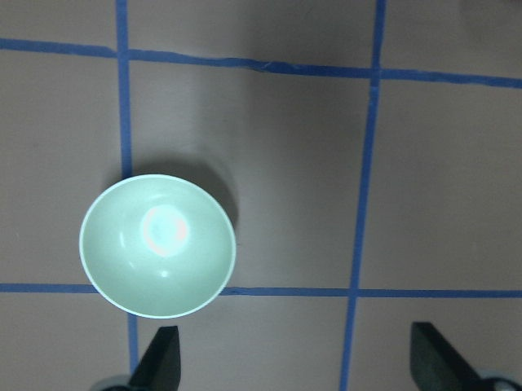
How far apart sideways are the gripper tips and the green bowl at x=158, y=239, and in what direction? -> Close to 11.2 cm left.
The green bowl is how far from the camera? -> Close to 35.9 cm.
